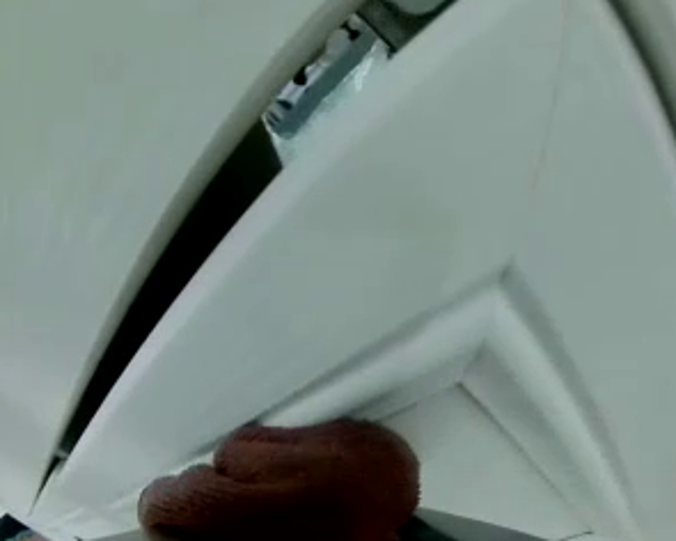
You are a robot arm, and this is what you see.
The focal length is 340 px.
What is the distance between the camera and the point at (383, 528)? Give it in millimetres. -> 74
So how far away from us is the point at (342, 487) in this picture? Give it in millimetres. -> 76
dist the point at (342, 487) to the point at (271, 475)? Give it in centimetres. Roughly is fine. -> 2
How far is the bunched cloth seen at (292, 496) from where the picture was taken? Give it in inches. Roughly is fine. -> 3
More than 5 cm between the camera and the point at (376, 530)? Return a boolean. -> True
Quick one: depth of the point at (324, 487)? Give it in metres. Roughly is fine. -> 0.08
